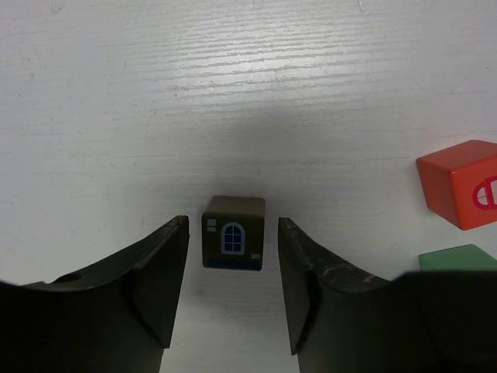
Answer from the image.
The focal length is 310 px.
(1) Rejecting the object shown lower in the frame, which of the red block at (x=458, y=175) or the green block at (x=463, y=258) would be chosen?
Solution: the red block
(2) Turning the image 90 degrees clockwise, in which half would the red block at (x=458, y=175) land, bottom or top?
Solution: bottom
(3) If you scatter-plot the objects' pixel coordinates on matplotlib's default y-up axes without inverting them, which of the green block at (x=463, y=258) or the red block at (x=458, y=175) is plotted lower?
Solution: the red block
